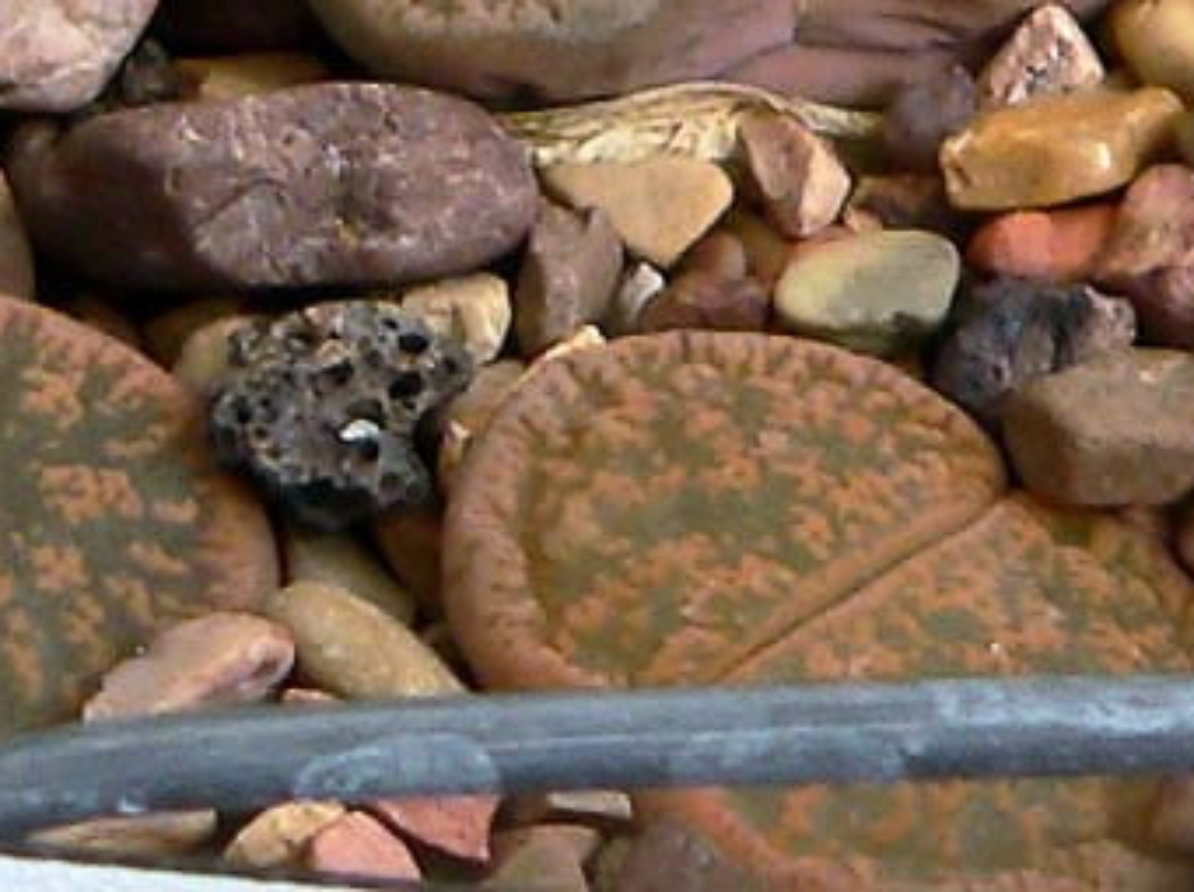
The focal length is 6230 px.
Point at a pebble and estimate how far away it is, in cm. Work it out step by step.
Pixel: (281, 190)
Endpoints: (22, 197), (533, 183)
Size in the image = √((533 − 22)² + (197 − 183)²) = 511 px
Real size ≈ 1.9 cm
Distance = focal length × real size / size in the image = 6230 × 1.9 / 511 = 23.2 cm
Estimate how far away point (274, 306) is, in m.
0.237
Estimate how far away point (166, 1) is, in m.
0.250
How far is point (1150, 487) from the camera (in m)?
0.230
